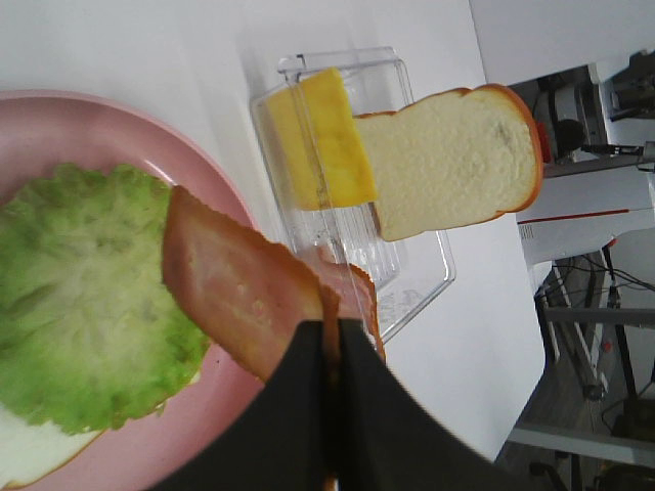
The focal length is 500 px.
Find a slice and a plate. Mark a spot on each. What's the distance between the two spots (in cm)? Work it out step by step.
Slice: at (455, 158), depth ≈ 37.6 cm
Plate: at (48, 128), depth ≈ 22.9 cm
Gap across the image ≈ 22.1 cm
Depth gap = 37.6 − 22.9 = 14.7 cm
Total distance = √(gap across the image² + depth gap²) = √(22.1² + 14.7²) = 26.5 cm
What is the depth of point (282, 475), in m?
0.061
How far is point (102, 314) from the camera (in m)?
0.224
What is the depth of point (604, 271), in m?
3.590
